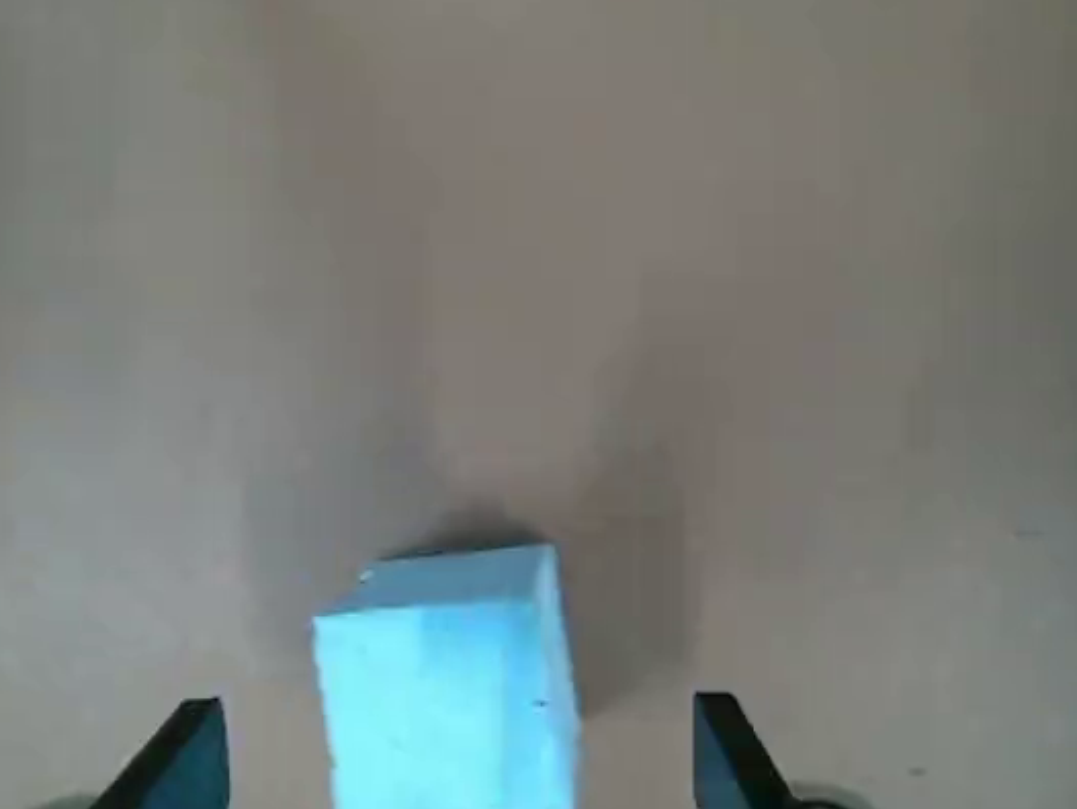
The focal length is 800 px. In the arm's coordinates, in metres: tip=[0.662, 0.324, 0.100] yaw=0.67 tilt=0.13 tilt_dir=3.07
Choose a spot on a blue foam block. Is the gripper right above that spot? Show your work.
Blue foam block: pixel (447, 717)
Where the gripper would land: (490, 643)
Error right in the picture ≈ -0.011 m
Error up in the picture ≈ -0.018 m
Picture right, in the arm's axes = (cos(yaw), sin(yaw)) = (cos(0.67), sin(0.67)) = (0.784, 0.621)
Picture up, in the arm's axes = (-sin(yaw), cos(yaw)) = (-0.621, 0.784)
Move = error right × picture right + error up × picture up = -0.011 × (0.784, 0.621) + (-0.018) × (-0.621, 0.784) = (0.003, -0.021) m
Target = tip + move = (0.662, 0.324) + (0.003, -0.021) = (0.665, 0.303) m
Distance to move = √(0.003² + (-0.021)²) = 0.021 m
Lined up (within 0.02 m)? 0.021 ≥ 0.02, so no
